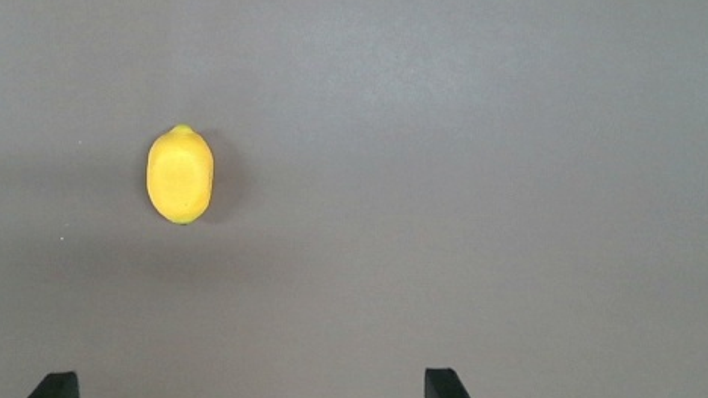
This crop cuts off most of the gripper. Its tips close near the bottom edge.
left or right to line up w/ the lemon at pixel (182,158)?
Left.

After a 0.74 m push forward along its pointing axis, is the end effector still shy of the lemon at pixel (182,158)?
No.

